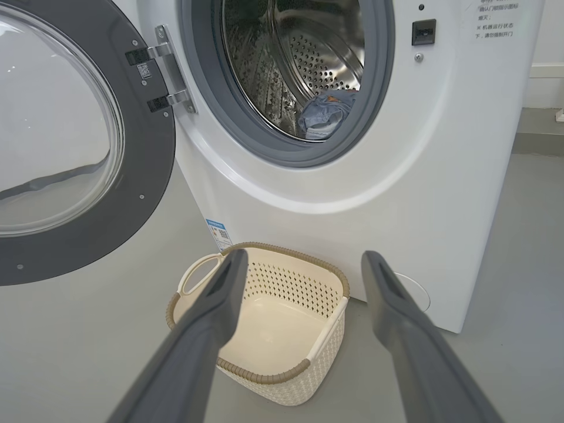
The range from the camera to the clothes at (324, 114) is 19.9 inches.
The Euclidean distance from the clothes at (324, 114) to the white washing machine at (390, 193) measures 8.4 inches.
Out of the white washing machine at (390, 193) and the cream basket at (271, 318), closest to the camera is the white washing machine.
